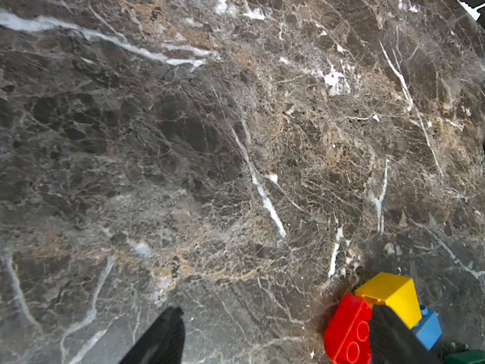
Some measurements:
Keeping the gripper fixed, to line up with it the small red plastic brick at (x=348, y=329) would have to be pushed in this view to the left.
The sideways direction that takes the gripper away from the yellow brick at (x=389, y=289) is left.
